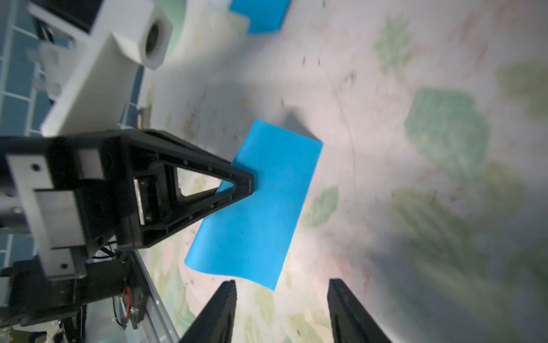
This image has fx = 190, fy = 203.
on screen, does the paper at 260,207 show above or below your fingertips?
above
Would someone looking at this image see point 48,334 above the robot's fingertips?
no
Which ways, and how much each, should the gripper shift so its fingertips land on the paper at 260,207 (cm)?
left: 1.3, up: 0.5 and forward: 5.6
